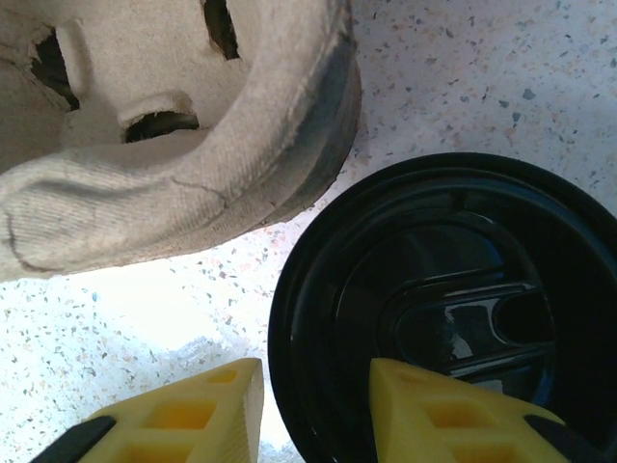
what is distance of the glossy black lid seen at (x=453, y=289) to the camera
10.7 centimeters
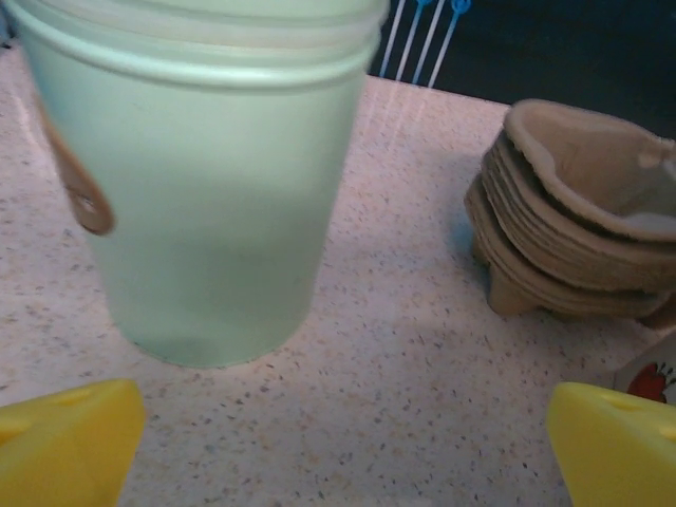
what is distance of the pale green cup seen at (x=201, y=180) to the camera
11.2 centimeters
